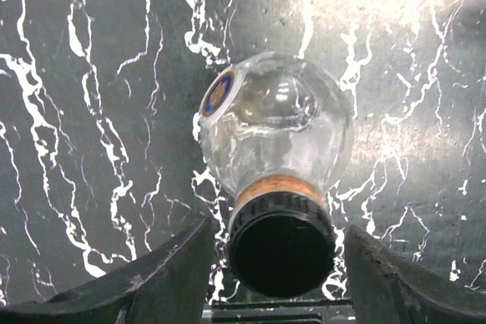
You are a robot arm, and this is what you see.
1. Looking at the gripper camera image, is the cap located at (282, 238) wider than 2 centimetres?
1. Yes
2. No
1.
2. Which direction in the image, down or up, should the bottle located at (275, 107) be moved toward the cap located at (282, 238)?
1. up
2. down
2.
